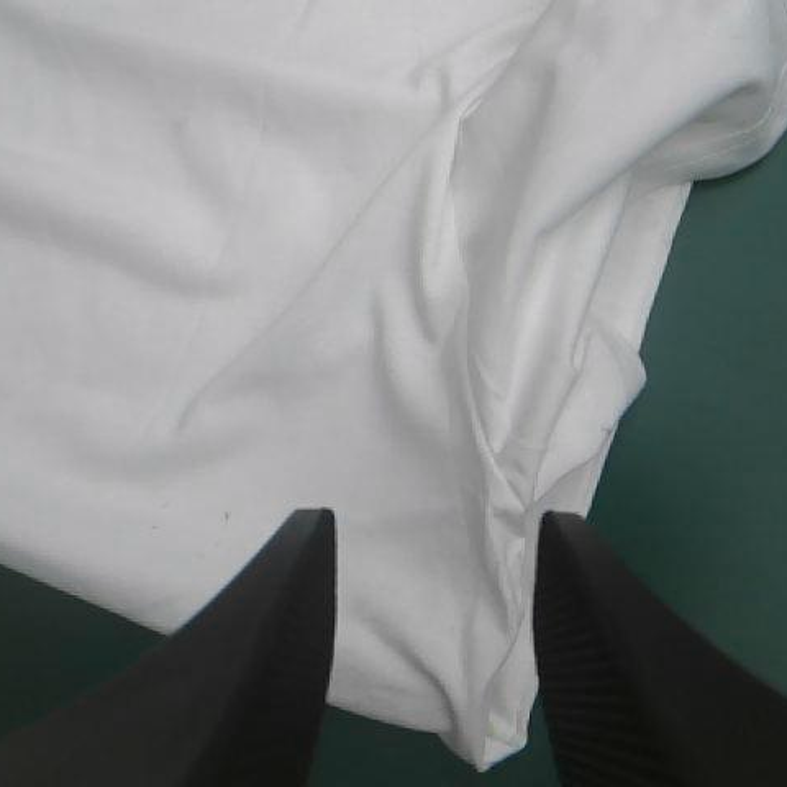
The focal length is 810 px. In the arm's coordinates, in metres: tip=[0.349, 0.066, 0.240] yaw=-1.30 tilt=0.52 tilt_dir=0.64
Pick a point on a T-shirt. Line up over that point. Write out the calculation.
T-shirt: at (251, 261)
Going straight down, the gripper lands at: (511, 510)
Gap right in the picture: about -0.100 m
Gap up in the picture: about 0.087 m
Picture right, in the arm's axes = (cos(yaw), sin(yaw)) = (cos(-1.30), sin(-1.30)) = (0.267, -0.964)
Picture up, in the arm's axes = (-sin(yaw), cos(yaw)) = (0.964, 0.267)
Move = gap right * picture right + gap up * picture up = -0.100 * (0.267, -0.964) + 0.087 * (0.964, 0.267) = (0.057, 0.120) m
Goal = tip + move = (0.349, 0.066) + (0.057, 0.120) = (0.406, 0.186) m
Distance to move = sqrt(0.057^2 + 0.120^2) = 0.133 m
Lined up before the move (within 0.02 m)? 0.133 >= 0.02, so no
